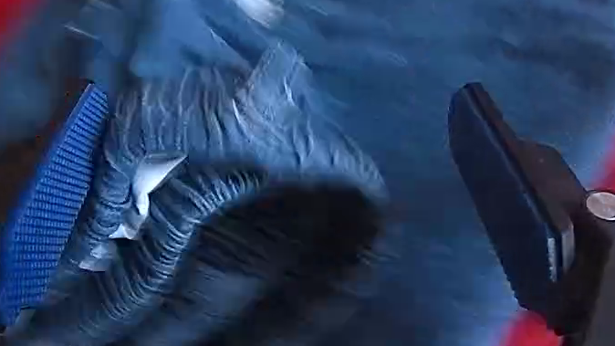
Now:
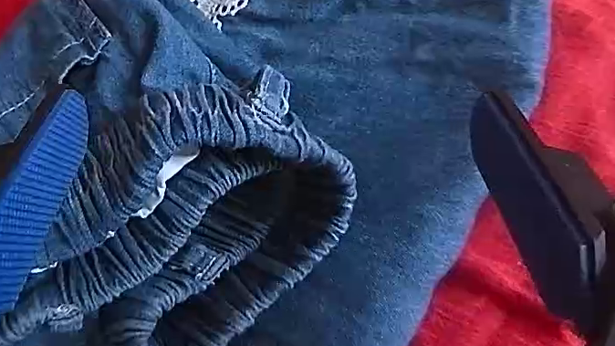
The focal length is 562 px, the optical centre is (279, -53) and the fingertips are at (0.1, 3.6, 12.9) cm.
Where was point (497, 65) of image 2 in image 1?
[596, 52]
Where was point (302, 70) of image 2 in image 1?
[370, 51]
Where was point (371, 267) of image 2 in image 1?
[435, 300]
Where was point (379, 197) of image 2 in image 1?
[452, 215]
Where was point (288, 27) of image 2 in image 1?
[353, 1]
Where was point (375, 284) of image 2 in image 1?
[437, 319]
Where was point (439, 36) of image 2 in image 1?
[528, 15]
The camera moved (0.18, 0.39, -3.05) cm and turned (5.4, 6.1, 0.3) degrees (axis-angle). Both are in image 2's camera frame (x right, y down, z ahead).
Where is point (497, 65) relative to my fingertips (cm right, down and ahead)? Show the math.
In image 1: (596, 52)
Lens distortion: too large to triangulate
Estimated depth ≈ 16.3 cm
Right of the camera ≈ 6.8 cm
Down from the camera ≈ 3.7 cm
From the fingertips = (right, down, depth) − fingertips = (6.8, 3.7, 16.3) − (0.1, 3.6, 12.9) = (6.7, 0.1, 3.4) cm
Between the fingers? no
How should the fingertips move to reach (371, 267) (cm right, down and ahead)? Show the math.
In image 1: (435, 300)
Lens distortion: too large to triangulate
Estimated depth ≈ 13.3 cm
Right of the camera ≈ 2.5 cm
Down from the camera ≈ 8.7 cm
From the fingertips = (right, down, depth) − fingertips = (2.5, 8.7, 13.3) − (0.1, 3.6, 12.9) = (2.4, 5.1, 0.4) cm
Between the fingers? no
